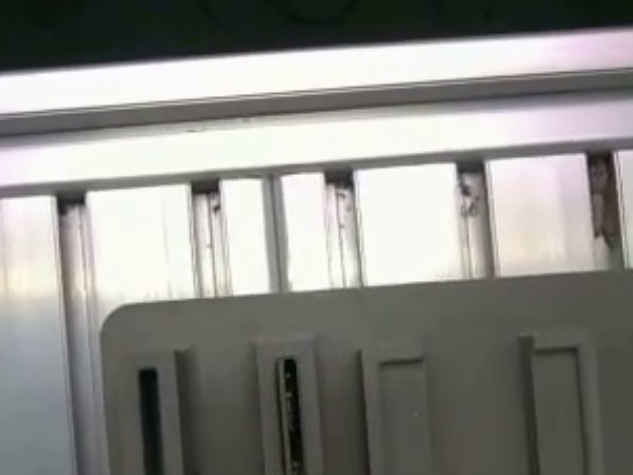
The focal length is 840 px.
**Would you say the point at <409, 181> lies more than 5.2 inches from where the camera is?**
Yep

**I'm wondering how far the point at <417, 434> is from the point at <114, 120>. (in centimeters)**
Around 12.9 centimeters

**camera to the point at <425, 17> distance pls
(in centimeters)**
Around 113.5 centimeters

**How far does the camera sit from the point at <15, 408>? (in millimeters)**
Around 238 millimeters

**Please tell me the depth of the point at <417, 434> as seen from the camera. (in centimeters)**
Around 22.6 centimeters

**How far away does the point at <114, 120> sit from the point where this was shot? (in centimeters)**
Around 25.6 centimeters

